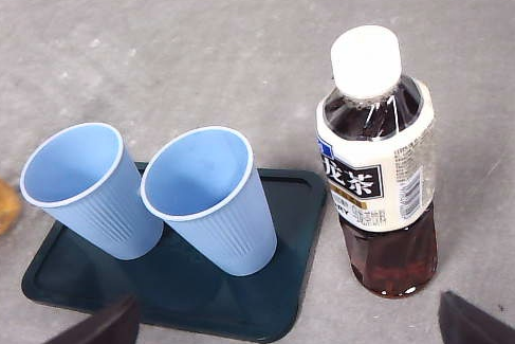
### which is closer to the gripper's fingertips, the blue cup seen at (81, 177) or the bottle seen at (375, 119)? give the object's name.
the bottle

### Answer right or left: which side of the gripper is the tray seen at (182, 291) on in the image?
left

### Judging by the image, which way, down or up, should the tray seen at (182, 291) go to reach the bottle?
up

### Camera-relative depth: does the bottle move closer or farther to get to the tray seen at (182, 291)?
farther

